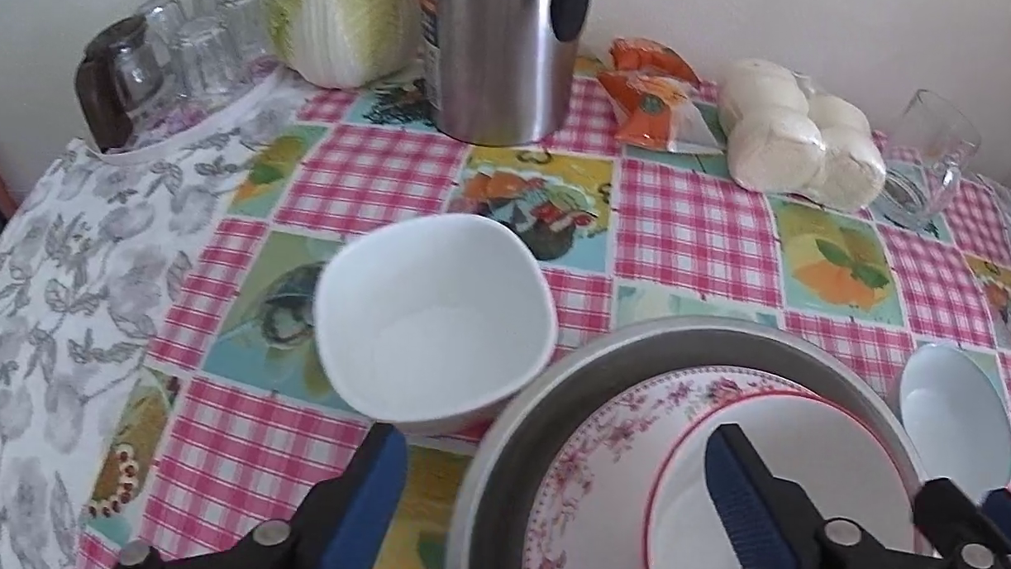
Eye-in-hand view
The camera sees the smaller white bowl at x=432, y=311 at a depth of 0.294 metres.
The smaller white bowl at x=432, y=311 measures 0.110 metres across.
